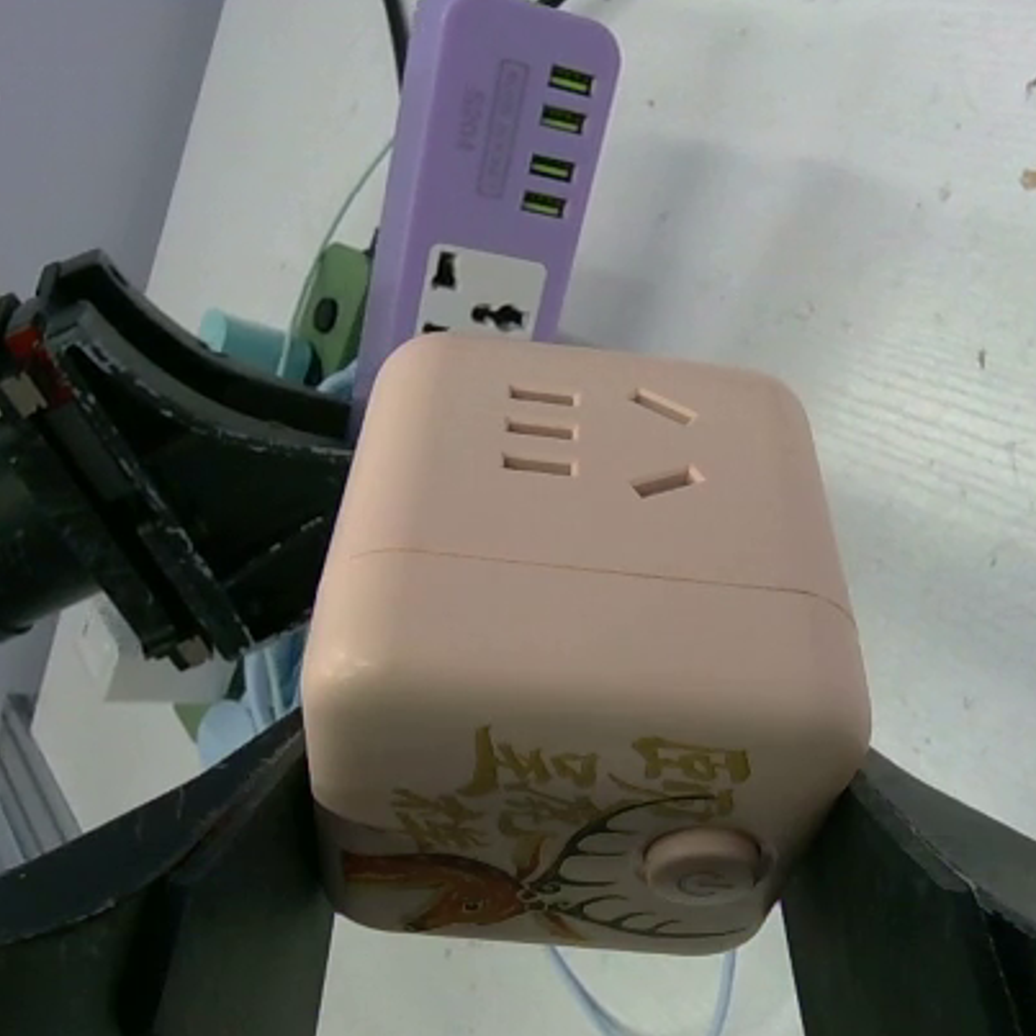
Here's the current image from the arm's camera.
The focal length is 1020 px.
Give me the width of the pink cube plug, please. Answer in inches. In reality, the pink cube plug is 2.2 inches wide.
depth of the pink cube plug
Answer in inches. Seen from the camera, the pink cube plug lies at a depth of 4.0 inches.
